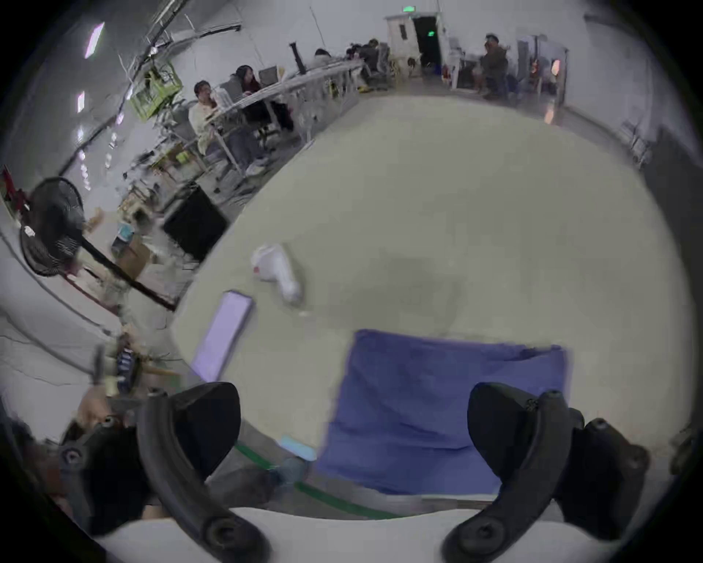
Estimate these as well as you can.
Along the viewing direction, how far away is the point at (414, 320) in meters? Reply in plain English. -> Maybe 0.279 m.
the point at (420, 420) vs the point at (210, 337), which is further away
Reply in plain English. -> The point at (210, 337) is the more distant one.
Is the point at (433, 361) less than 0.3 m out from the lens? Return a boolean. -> true
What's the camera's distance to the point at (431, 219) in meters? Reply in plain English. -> 0.357 m, roughly.
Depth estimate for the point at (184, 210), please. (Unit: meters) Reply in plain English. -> The point at (184, 210) sits about 1.023 m away.
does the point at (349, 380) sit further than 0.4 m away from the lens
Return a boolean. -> false
